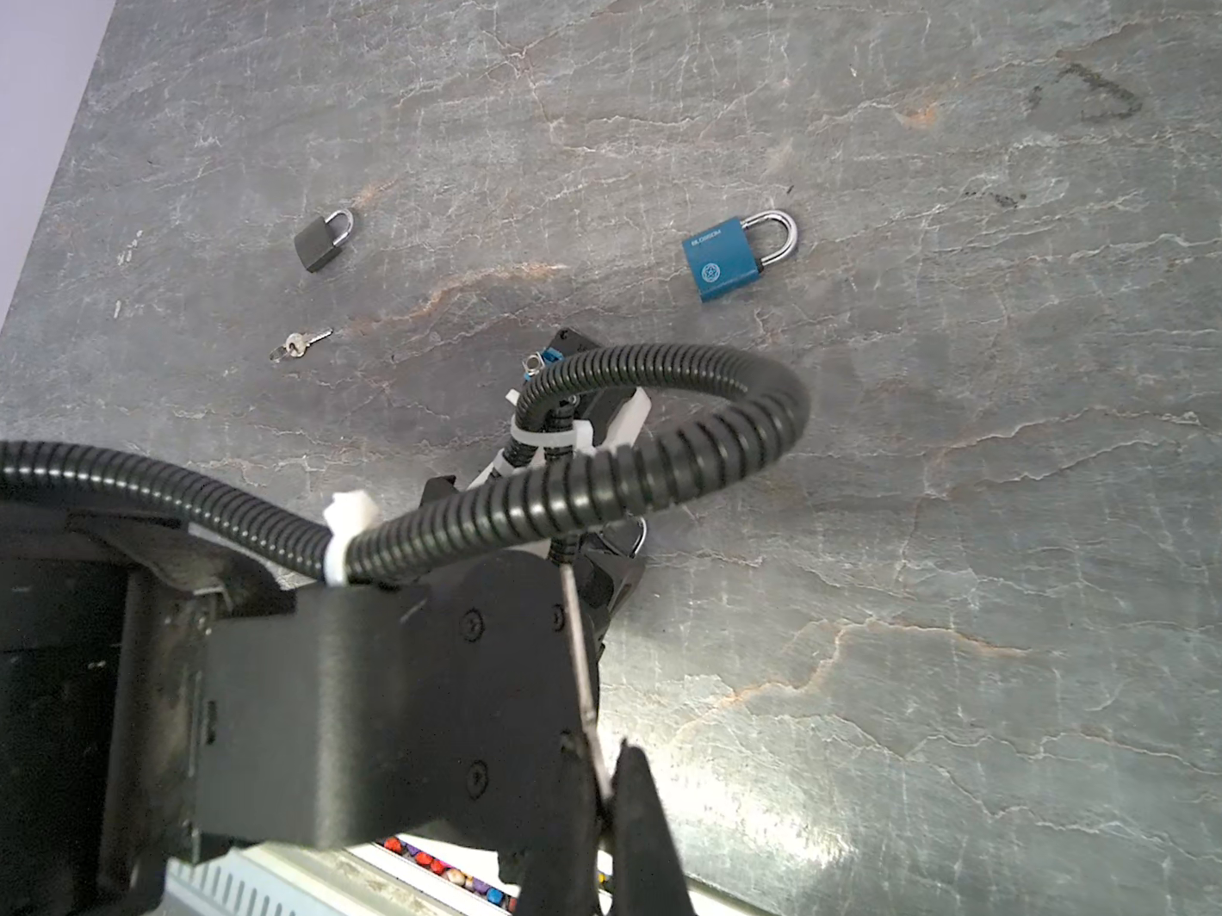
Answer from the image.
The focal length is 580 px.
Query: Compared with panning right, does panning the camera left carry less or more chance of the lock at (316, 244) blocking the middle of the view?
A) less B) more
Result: B)
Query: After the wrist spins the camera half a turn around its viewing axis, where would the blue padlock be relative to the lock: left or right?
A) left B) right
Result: A)
